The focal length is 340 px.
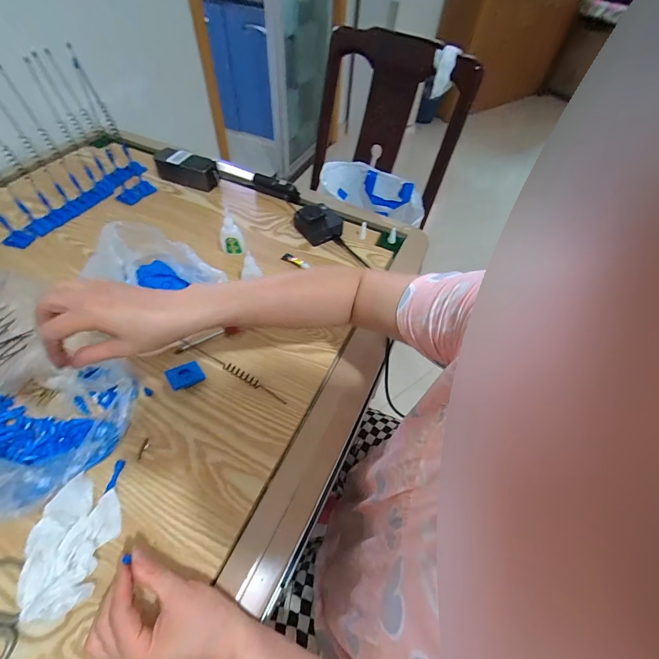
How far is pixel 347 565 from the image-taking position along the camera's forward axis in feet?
1.427

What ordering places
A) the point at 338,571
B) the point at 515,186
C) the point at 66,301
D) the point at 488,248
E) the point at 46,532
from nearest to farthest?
1. the point at 66,301
2. the point at 46,532
3. the point at 338,571
4. the point at 515,186
5. the point at 488,248

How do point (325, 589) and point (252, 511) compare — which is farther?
point (325, 589)

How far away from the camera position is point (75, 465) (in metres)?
0.375

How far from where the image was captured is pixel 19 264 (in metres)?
0.593

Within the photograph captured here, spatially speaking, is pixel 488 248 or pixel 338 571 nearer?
pixel 338 571

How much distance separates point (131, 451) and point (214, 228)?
0.438m

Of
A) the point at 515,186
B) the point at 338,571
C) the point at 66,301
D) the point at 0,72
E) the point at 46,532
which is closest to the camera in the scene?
the point at 66,301

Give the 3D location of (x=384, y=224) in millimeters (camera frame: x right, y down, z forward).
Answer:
(121, -230, 732)

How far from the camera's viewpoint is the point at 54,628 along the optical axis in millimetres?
310

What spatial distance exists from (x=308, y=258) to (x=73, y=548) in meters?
0.511

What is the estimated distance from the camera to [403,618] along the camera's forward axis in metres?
0.263

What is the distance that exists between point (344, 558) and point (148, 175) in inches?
33.11

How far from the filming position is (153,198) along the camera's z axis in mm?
717

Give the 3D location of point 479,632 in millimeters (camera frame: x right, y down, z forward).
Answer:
(109, 221, 245)

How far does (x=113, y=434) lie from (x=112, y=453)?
0.022 metres

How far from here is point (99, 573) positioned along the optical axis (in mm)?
330

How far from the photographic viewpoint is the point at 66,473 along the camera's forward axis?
369 mm

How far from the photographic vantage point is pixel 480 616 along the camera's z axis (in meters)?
0.252

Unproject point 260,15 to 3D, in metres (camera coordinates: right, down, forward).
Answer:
(-0.361, -1.632, 1.743)

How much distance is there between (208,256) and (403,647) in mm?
602

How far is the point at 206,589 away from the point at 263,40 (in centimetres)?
240.8

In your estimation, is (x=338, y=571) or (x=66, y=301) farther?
(x=338, y=571)
